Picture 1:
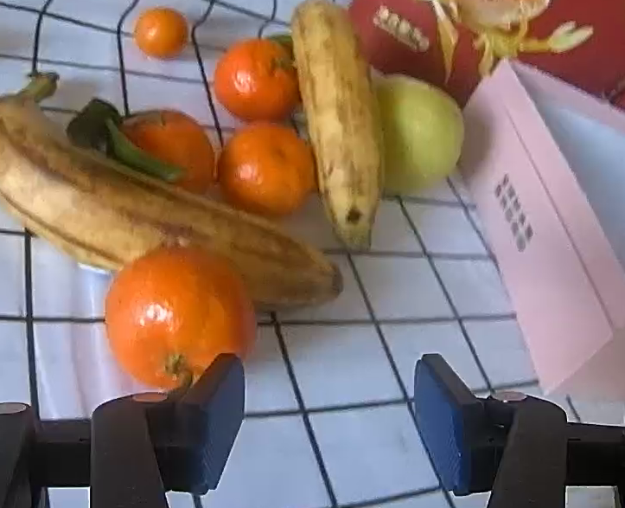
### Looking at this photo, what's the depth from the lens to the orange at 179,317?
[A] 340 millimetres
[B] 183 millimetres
[B] 183 millimetres

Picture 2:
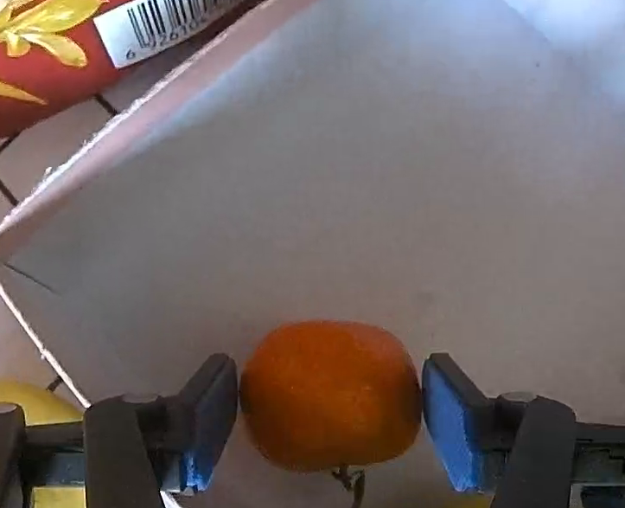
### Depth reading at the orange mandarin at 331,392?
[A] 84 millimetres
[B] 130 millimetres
[B] 130 millimetres

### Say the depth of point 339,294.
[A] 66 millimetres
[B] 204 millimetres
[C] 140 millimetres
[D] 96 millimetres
[B] 204 millimetres

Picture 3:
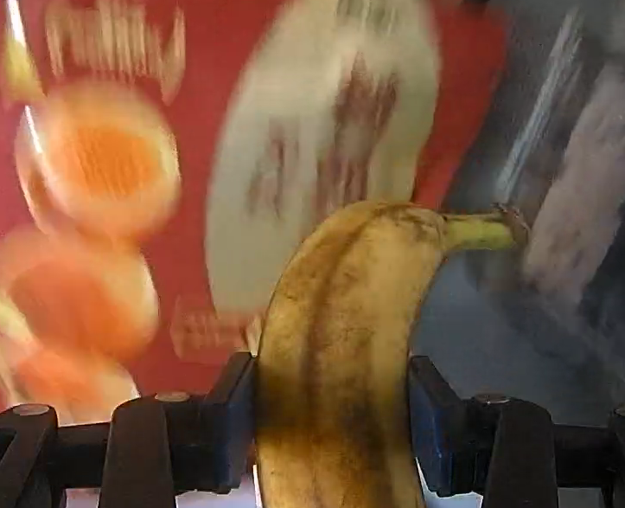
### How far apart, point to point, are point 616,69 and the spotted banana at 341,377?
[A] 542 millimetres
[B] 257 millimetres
[B] 257 millimetres

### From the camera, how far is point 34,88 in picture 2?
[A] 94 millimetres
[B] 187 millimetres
[B] 187 millimetres

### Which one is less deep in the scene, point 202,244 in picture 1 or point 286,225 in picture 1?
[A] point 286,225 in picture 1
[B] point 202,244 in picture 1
[B] point 202,244 in picture 1

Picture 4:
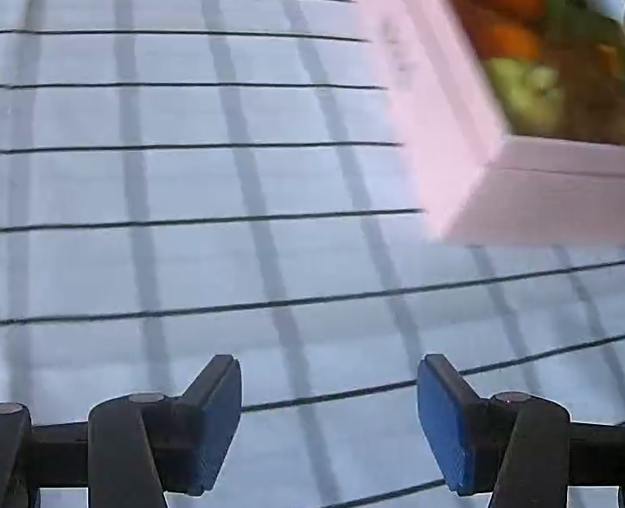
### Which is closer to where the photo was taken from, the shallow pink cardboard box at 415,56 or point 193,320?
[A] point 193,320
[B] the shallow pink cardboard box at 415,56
[A] point 193,320

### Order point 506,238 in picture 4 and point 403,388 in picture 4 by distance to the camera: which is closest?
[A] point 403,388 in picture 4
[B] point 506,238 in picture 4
[A] point 403,388 in picture 4

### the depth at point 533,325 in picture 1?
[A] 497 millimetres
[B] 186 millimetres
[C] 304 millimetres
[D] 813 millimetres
[C] 304 millimetres

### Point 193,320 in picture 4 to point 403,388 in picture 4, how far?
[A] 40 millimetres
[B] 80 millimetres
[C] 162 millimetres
[B] 80 millimetres

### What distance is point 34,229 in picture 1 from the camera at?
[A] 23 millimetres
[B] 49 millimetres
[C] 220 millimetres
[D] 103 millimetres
[C] 220 millimetres

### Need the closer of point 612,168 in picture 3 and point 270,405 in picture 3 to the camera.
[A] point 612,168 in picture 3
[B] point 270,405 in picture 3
[B] point 270,405 in picture 3

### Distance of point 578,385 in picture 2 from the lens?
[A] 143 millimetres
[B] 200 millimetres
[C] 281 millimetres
[B] 200 millimetres

